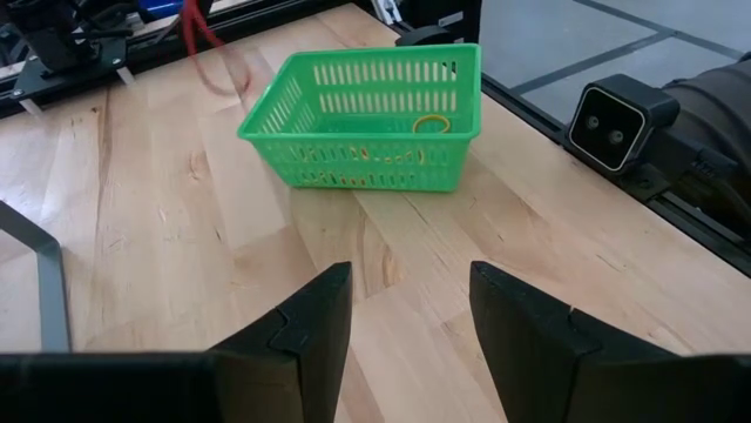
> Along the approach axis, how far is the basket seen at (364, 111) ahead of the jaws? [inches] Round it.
9 in
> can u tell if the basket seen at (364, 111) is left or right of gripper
left
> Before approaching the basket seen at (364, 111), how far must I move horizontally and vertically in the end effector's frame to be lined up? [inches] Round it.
left by 1 in; up by 1 in
